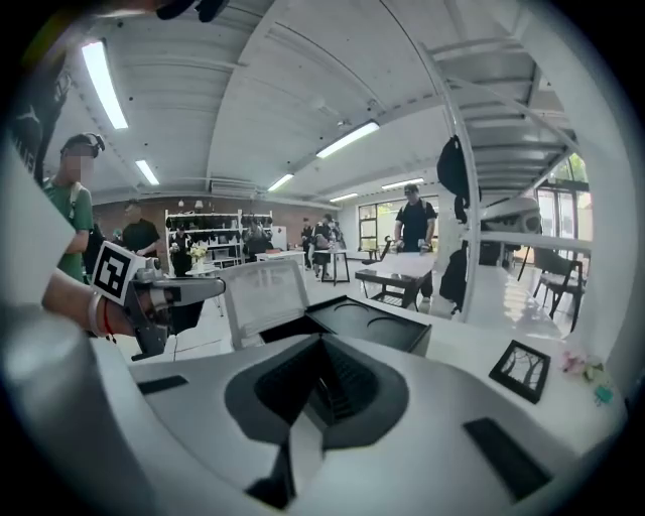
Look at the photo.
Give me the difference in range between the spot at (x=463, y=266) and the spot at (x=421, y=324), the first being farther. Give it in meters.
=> 0.180 m
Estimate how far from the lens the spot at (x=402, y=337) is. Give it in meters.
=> 0.240 m
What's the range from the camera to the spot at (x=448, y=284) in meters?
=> 0.492 m
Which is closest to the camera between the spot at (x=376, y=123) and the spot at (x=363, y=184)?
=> the spot at (x=376, y=123)
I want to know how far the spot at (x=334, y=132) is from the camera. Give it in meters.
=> 2.231 m
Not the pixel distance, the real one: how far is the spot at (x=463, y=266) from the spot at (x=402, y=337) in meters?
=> 0.434 m
